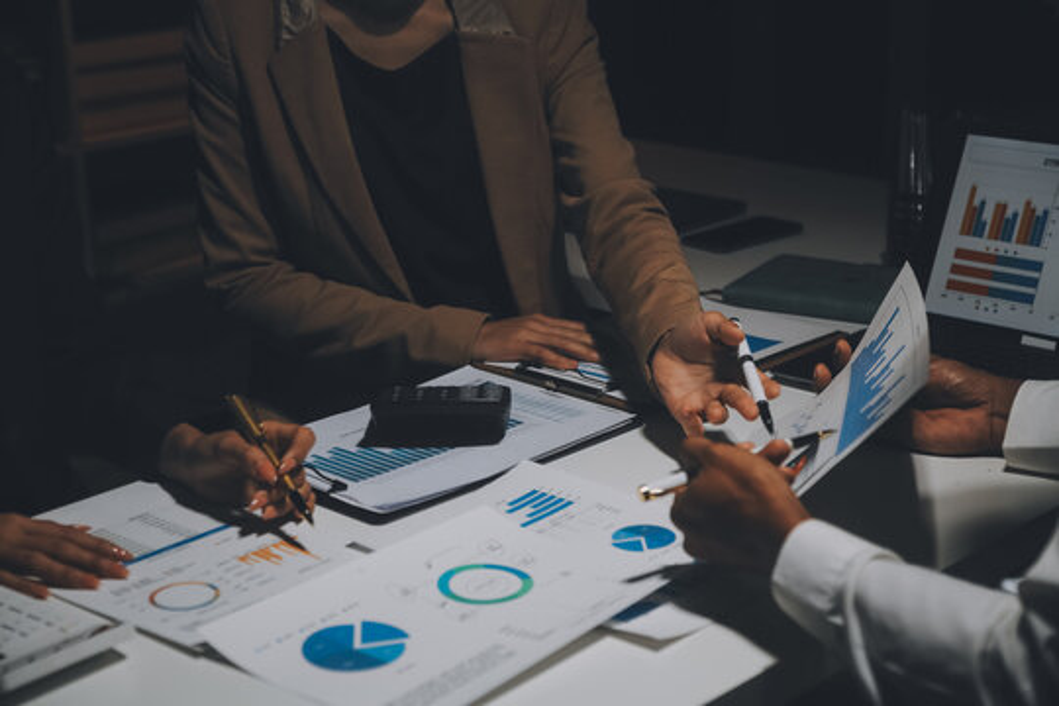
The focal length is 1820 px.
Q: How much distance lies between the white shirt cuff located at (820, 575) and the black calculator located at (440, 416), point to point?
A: Around 1.4 feet, point to point.
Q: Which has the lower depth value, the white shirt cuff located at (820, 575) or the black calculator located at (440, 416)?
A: The white shirt cuff is in front.
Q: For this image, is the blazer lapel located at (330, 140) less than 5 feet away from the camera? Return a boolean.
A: false
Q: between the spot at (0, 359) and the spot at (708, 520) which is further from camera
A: The spot at (0, 359) is the farther one.
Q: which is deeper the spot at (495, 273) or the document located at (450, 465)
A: That would be the spot at (495, 273).
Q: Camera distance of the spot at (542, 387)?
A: Looks like 5.5 feet.
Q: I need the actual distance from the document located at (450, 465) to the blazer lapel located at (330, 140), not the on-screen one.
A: Roughly 1.7 feet in a straight line.
